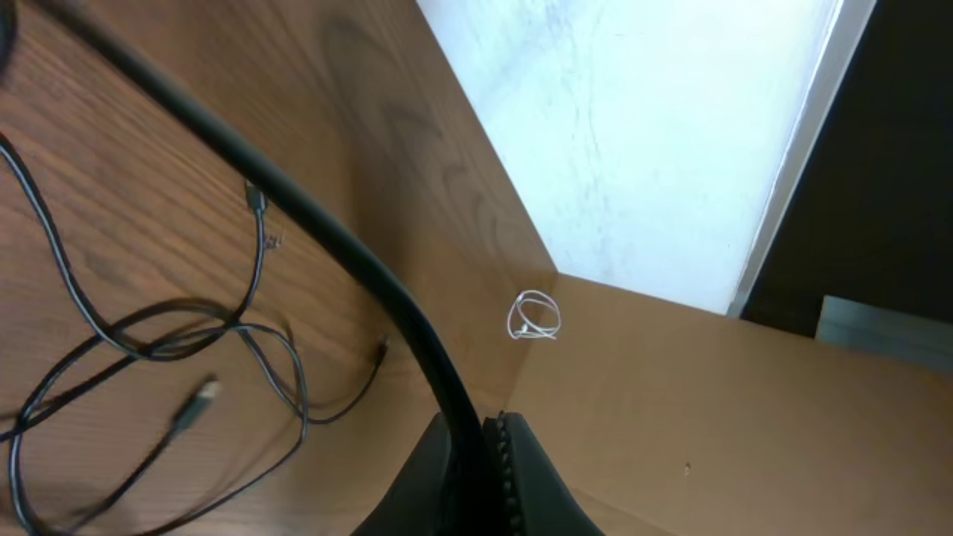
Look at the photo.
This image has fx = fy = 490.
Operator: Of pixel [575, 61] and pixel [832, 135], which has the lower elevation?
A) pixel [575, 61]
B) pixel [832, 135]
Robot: A) pixel [575, 61]
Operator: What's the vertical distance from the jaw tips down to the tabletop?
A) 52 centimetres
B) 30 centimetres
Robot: B) 30 centimetres
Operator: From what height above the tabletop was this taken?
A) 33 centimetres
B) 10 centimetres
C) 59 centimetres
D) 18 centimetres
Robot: A) 33 centimetres
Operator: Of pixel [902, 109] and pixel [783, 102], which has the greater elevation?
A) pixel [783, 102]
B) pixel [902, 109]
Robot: B) pixel [902, 109]
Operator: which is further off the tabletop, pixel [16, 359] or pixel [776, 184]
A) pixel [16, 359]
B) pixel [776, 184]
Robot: B) pixel [776, 184]
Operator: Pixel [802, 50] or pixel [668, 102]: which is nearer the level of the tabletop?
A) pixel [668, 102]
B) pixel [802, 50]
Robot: A) pixel [668, 102]
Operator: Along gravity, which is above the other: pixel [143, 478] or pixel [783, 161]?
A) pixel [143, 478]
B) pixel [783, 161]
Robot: B) pixel [783, 161]
